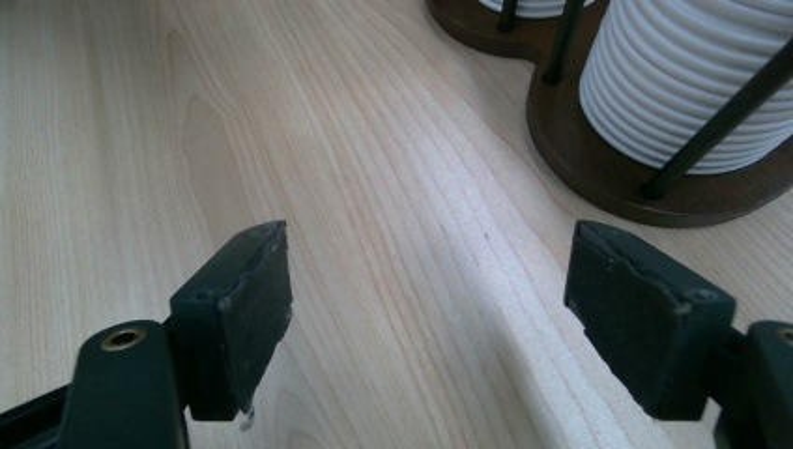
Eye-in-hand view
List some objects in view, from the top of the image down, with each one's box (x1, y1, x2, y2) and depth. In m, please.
white plate stack: [580, 0, 793, 174], 0.127 m
dark wooden holder: [426, 0, 793, 228], 0.166 m

